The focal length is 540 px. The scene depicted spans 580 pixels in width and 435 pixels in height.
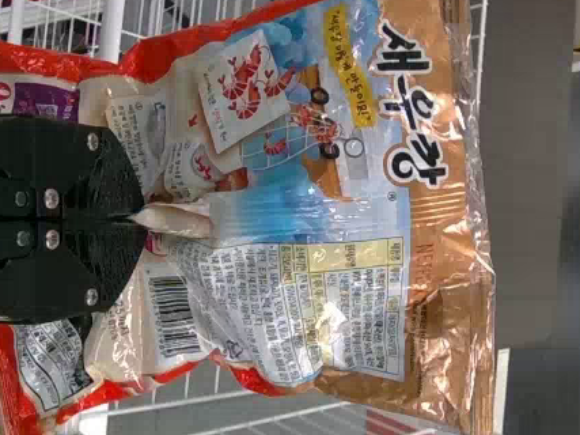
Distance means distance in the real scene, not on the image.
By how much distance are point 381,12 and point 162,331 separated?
13.7 centimetres

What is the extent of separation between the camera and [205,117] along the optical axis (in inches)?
7.36

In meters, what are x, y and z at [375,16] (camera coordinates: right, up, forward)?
(0.027, 0.064, 0.169)

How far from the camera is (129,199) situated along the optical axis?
0.17 meters

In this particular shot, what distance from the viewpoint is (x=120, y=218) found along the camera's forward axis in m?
0.16

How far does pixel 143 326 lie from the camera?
8.06 inches

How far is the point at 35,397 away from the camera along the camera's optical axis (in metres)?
0.21

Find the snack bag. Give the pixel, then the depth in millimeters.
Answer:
[306,280], 177 millimeters

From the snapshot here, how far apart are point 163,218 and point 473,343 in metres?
0.11

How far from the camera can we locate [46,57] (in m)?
0.21

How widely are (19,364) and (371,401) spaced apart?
0.14 m

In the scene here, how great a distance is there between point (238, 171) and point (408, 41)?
6.9cm

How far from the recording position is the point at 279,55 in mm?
179

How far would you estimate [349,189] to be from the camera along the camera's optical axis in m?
0.17

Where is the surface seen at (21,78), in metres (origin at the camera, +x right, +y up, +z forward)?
(-0.101, 0.053, 0.207)
